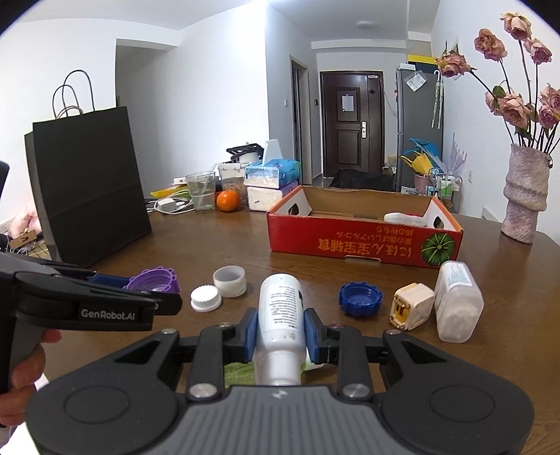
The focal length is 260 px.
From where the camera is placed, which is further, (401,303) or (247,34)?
(247,34)

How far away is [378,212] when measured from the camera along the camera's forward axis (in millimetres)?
589

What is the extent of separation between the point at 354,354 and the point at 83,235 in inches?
22.04

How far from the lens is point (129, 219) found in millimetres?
533

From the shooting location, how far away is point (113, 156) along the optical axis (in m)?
0.464

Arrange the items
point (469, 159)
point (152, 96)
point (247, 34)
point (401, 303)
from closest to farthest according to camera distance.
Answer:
point (401, 303), point (469, 159), point (247, 34), point (152, 96)

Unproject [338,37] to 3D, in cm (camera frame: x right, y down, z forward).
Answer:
(97.9, -368.0, 323.5)

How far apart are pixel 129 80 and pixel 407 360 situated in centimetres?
490.5

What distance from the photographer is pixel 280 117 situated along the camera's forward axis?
2999mm

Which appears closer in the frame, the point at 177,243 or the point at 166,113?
the point at 177,243

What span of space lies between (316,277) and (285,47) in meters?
3.699

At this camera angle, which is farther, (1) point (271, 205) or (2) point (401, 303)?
(1) point (271, 205)

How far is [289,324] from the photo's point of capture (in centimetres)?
12.3

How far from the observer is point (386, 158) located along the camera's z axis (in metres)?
4.302

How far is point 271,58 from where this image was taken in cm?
248.6

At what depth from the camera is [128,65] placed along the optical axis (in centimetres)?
294.9

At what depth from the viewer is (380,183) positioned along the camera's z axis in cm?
172.7

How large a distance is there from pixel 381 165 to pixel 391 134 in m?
0.616

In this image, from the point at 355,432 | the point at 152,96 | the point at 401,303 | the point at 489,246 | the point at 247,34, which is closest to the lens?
the point at 355,432

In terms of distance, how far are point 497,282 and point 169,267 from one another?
0.573 m

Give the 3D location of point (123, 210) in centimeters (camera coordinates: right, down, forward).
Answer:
(-36.2, -9.8, 51.5)

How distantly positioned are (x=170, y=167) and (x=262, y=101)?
1.759 m

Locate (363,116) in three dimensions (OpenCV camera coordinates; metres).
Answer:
(1.502, -2.501, 4.134)
